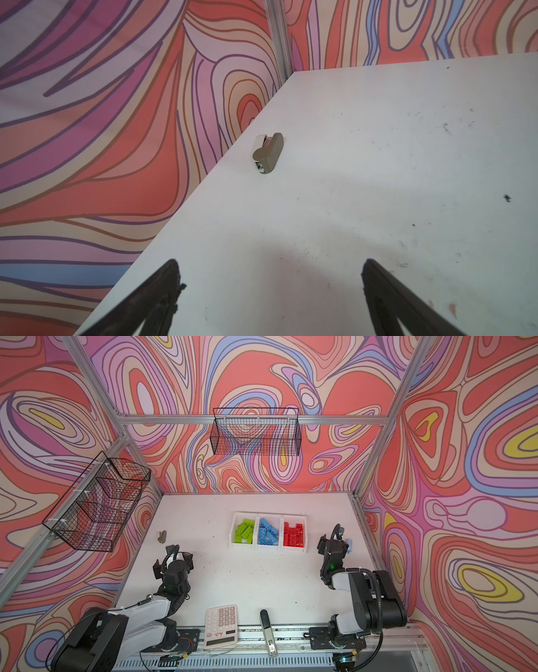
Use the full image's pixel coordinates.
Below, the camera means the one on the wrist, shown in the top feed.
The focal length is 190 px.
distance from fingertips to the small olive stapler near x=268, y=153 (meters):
0.183
